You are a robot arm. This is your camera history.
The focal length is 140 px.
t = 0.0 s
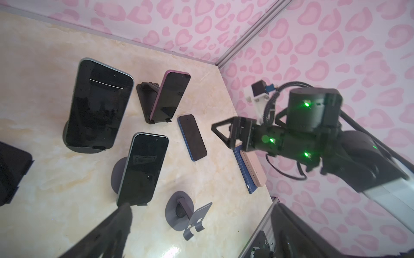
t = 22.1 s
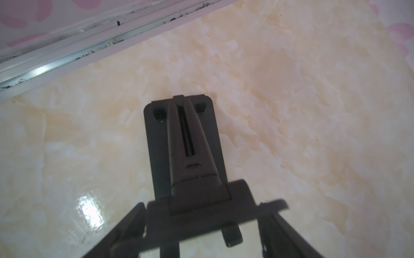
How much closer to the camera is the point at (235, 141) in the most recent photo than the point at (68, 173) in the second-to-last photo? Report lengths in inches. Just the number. 4.3
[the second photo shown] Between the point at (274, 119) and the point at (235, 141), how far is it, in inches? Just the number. 2.1
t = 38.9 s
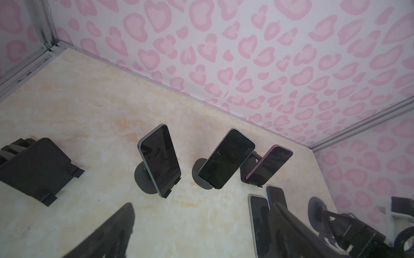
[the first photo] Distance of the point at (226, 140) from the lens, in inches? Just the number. 12.5
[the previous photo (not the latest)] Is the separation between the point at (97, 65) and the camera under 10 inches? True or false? True.
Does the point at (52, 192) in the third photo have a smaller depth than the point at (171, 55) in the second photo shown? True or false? False.
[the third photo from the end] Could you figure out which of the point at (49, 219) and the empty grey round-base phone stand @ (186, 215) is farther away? empty grey round-base phone stand @ (186, 215)
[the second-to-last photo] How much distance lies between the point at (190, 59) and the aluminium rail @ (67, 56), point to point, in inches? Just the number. 5.5
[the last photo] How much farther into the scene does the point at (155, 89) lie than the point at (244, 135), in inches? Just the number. 7.2
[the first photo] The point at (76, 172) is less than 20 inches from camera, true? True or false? True.
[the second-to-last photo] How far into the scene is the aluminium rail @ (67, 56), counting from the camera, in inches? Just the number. 6.4
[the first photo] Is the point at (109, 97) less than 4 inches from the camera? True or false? False.
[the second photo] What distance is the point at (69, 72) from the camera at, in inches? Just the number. 5.7
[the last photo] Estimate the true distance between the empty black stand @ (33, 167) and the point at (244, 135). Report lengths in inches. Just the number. 14.8
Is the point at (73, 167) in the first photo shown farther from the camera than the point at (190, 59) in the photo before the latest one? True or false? True.
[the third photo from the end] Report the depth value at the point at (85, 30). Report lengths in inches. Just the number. 15.1
